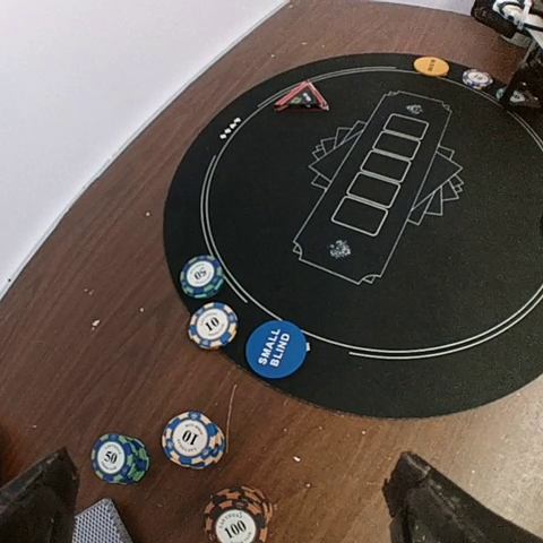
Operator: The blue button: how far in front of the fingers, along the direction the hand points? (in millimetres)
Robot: 184 mm
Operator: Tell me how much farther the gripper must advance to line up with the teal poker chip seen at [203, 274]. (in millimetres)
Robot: 255 mm
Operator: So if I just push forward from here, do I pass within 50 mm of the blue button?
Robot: no
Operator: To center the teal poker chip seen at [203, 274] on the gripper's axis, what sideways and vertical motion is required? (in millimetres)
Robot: 26 mm left; 48 mm down
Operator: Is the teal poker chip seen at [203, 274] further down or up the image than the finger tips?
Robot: up
